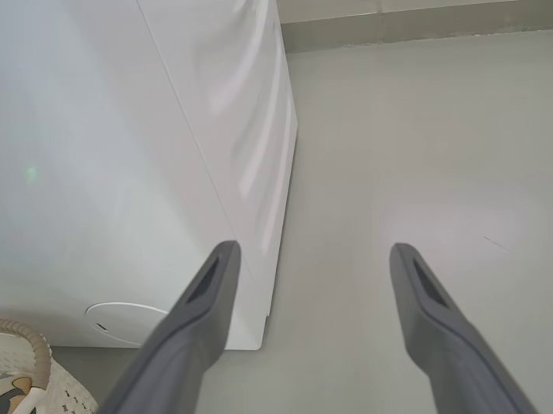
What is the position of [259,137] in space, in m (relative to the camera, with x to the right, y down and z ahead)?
(-0.019, -0.079, 0.438)

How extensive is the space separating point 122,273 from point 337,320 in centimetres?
24.6

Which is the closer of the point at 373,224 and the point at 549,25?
the point at 373,224

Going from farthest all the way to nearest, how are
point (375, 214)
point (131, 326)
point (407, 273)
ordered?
point (375, 214)
point (131, 326)
point (407, 273)

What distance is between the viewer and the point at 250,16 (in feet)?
1.41

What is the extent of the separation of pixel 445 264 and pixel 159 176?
37.6cm

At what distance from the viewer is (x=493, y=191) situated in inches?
20.98

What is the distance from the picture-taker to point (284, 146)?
1.892ft

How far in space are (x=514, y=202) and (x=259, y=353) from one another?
1.318 feet

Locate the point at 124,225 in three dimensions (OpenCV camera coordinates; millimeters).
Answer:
(-104, 13, 269)

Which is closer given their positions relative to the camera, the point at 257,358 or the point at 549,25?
the point at 257,358

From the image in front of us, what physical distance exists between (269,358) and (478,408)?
0.39m

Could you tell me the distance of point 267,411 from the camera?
38.6 cm

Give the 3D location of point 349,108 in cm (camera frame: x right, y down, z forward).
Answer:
(14.3, -19.2, 74.5)

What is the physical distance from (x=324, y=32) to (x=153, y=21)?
2.599ft

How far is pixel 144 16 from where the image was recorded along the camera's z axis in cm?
21.0

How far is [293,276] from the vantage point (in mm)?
497

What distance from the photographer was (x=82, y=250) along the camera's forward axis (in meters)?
0.30

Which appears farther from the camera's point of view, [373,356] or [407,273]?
[373,356]

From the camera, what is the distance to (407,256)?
0.318 ft

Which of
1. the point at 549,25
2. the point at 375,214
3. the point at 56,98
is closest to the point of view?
the point at 56,98

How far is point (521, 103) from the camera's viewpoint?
0.66 metres

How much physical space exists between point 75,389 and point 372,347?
297 millimetres
